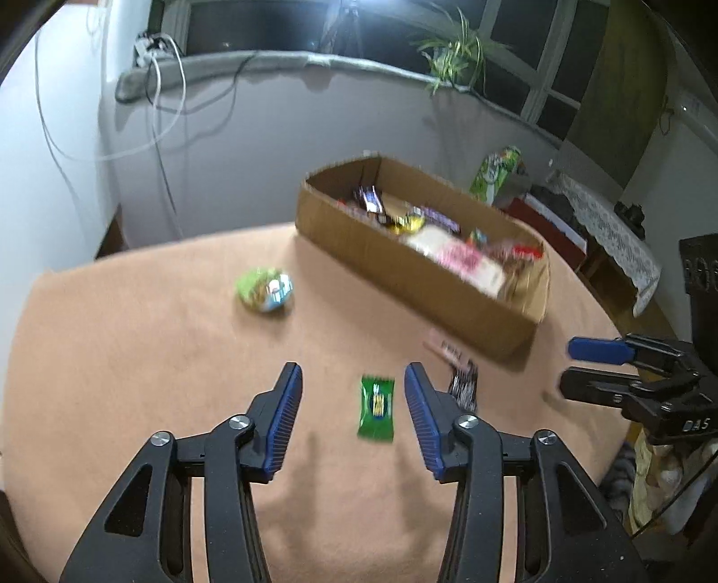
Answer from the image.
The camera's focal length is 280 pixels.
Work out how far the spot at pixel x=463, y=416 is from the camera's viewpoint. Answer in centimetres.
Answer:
The photo places the spot at pixel x=463, y=416 at a depth of 7.5 cm.
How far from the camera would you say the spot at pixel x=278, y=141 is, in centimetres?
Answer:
The range from the camera to the spot at pixel x=278, y=141 is 55.3 cm.
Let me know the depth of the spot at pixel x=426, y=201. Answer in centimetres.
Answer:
Relative to the camera, the spot at pixel x=426, y=201 sits at a depth of 34.8 cm.
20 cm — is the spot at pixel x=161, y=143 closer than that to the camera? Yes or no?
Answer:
No
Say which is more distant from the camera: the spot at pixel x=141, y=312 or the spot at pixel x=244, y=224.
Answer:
Of the spot at pixel x=141, y=312 and the spot at pixel x=244, y=224, the one farther from the camera is the spot at pixel x=244, y=224.
